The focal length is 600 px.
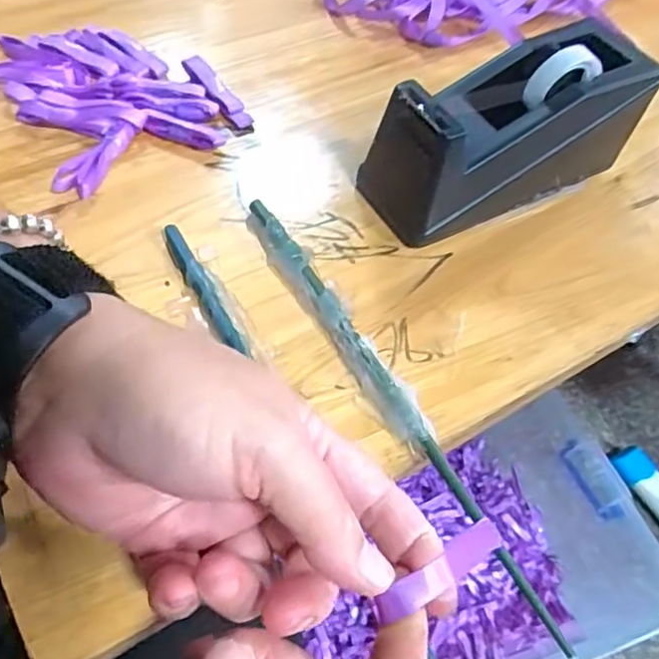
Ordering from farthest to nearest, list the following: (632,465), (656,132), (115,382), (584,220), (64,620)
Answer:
(632,465)
(656,132)
(584,220)
(64,620)
(115,382)

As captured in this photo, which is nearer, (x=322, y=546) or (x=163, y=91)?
(x=322, y=546)

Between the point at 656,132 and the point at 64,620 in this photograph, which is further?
the point at 656,132

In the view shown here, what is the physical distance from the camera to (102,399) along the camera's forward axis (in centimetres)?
16.2

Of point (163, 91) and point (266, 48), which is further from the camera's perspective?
point (266, 48)

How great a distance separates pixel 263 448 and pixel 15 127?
279 mm

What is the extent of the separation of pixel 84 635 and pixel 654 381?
3.897 ft

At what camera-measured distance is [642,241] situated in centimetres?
34.2

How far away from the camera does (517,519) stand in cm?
85.3

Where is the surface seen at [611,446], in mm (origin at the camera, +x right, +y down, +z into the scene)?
(499, 206, 1084)

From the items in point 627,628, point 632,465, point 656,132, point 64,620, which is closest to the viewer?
point 64,620

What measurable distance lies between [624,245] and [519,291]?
0.077m

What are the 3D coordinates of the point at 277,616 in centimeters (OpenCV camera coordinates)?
(-1.5, 8.3, 17.6)

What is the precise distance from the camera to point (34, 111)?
0.332 m

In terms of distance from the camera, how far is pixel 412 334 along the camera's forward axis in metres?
0.289

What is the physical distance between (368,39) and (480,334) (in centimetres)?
25.0

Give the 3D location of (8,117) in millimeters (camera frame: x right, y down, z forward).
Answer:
(-186, -123, 339)

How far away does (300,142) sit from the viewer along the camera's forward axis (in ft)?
1.162

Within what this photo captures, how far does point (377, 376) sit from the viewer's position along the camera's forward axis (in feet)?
0.875

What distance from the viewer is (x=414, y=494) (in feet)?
2.777

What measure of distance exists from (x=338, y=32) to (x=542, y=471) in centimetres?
82.5

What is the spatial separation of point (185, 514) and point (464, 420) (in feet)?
0.421

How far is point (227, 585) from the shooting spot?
17.5 centimetres
